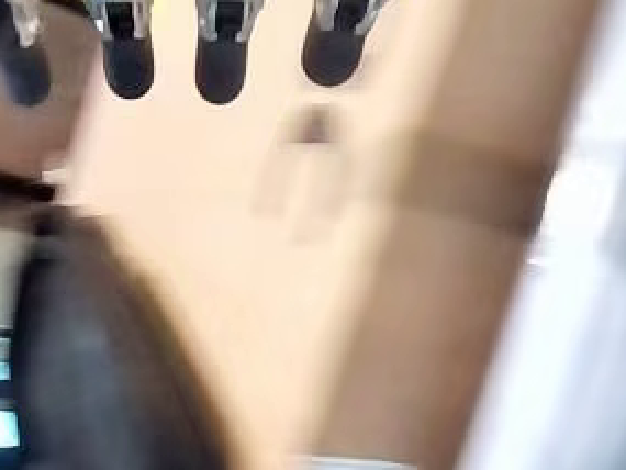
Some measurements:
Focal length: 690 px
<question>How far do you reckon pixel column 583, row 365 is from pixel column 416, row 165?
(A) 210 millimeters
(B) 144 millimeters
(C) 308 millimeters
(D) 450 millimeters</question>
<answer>(B)</answer>
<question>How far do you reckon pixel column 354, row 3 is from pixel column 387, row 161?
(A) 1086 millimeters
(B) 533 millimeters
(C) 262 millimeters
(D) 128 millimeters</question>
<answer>(D)</answer>
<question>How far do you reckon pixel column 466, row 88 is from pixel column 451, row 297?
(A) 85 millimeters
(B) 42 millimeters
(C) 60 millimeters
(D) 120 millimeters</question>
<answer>(A)</answer>
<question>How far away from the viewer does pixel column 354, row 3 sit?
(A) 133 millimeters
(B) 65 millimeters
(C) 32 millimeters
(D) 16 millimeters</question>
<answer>(A)</answer>
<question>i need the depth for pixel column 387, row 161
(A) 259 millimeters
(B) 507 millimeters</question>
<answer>(A)</answer>
